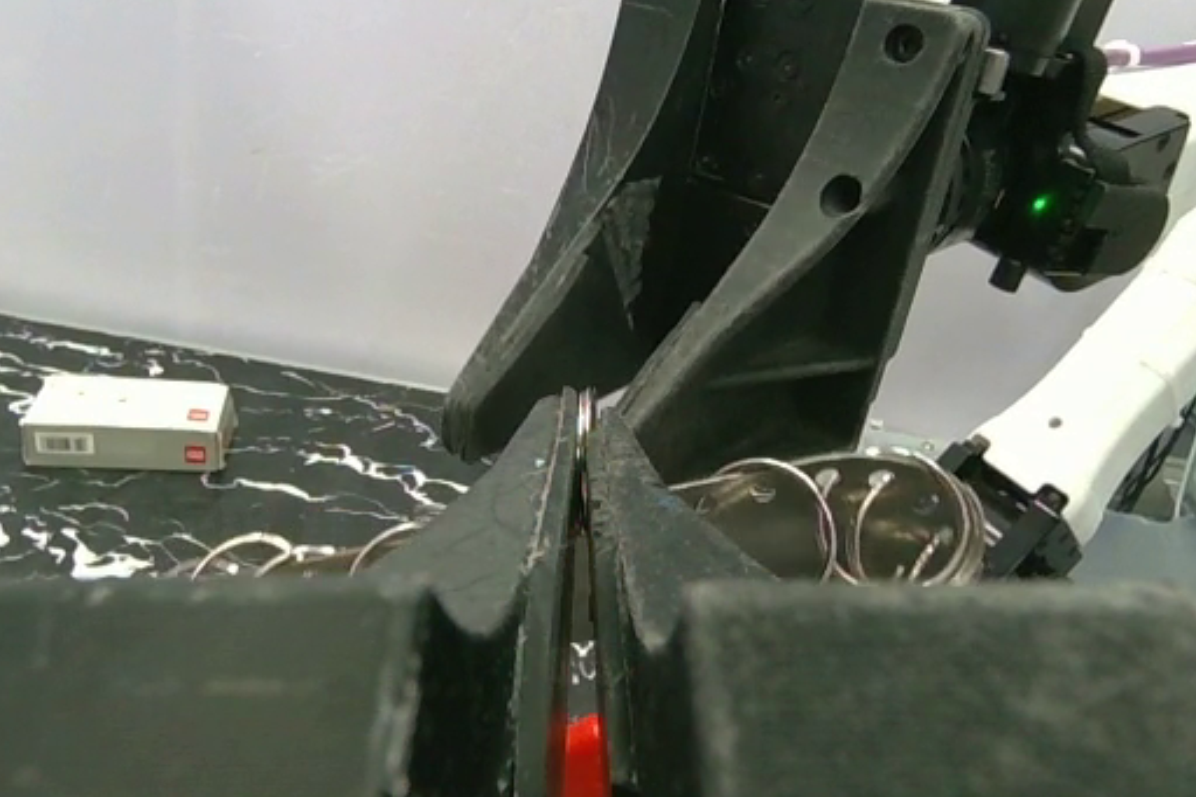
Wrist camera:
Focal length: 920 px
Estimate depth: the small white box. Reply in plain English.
The distance between the camera and the small white box comes out to 0.550m.

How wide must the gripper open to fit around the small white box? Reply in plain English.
The real-world width of the small white box is close to 0.058m.

